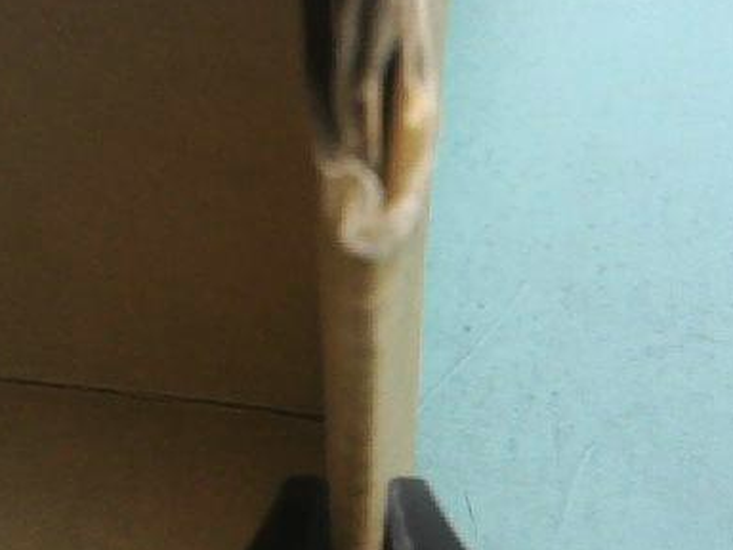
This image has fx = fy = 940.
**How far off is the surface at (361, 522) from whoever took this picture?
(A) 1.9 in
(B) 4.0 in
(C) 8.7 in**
(B)

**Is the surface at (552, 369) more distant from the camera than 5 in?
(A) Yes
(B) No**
(A)

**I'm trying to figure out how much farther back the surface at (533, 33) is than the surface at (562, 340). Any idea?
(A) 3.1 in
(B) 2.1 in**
(A)

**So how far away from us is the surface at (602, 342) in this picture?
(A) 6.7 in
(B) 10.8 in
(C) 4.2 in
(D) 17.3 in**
(B)

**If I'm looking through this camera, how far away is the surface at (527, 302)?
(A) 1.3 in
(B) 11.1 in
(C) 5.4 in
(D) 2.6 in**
(B)

